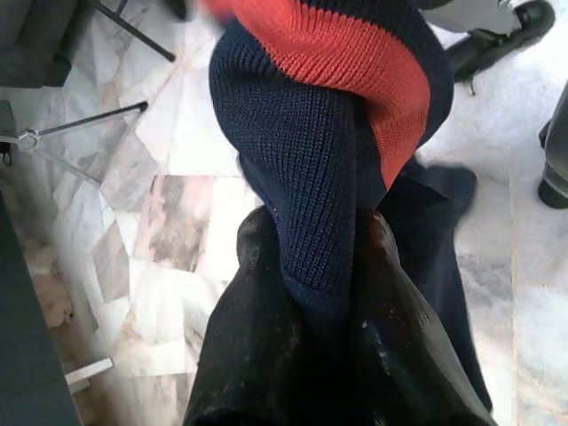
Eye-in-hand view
- Which object has the greater depth, the surface at (500,344) or the surface at (167,330)?
= surface at (167,330)
- So how far away from us is the surface at (222,60) in this picture, in cm? Number only.
= 6.5
- Could you estimate how far the surface at (174,164) is from the camera, in cm? Number only.
= 110.4
- Range to the surface at (505,168), in cm? Number only.
= 62.3
